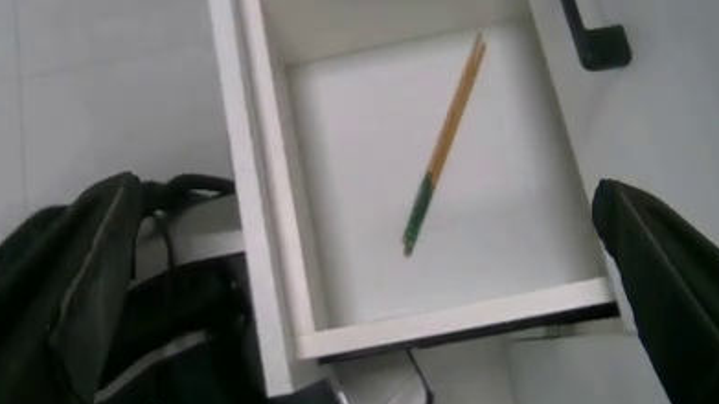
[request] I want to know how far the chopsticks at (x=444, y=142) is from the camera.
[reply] 23.7 inches.
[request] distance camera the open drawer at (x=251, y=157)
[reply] 17.4 inches.
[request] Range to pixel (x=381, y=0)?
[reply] 21.8 inches.
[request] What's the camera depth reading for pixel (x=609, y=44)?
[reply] 12.1 inches.
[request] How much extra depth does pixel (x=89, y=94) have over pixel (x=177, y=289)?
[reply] 12.4 inches.
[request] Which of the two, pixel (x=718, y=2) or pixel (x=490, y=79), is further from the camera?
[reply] Pixel (x=490, y=79).
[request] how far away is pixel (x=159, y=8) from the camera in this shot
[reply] 42.7 inches.
